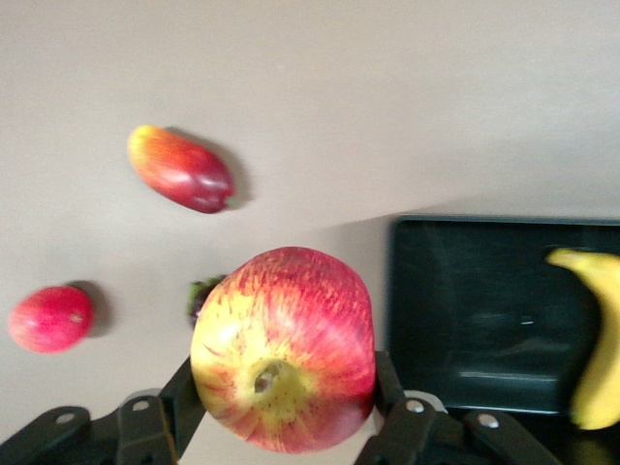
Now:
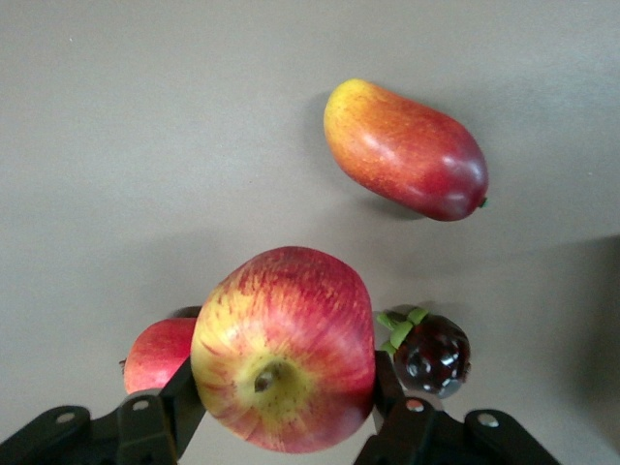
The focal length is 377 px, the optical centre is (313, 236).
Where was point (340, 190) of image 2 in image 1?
[157, 197]
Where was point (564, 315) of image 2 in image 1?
hidden
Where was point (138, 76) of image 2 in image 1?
[26, 123]
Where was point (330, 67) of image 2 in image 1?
[144, 116]
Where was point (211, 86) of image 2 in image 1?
[72, 129]
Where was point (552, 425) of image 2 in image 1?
hidden
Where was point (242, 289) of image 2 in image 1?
moved
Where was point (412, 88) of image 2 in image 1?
[195, 129]
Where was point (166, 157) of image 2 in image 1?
[46, 176]
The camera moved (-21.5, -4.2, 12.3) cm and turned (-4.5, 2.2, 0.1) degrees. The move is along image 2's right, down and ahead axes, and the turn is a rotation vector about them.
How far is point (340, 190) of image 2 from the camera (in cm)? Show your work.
Same point in image 1: (157, 197)
Lens distortion: small
Corrected for the turn = (157, 197) rotated by (4.5, -2.2, -0.1) degrees = (138, 166)
Shift in x = 138 - 340 = -202 px
Pixels from centre = 138 - 313 = -175 px
Depth = (focal length × move right - pixels from centre × move ahead) / shift = (377 × (-21.5) - (-175) × 12.3) / (-202) = (-8105.5 - (-2152.5)) / (-202) = -5953 / (-202) = 29.5 cm
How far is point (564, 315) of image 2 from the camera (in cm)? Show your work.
Same point in image 1: hidden, so can't triangulate
Estimated depth ≈ 30.1 cm
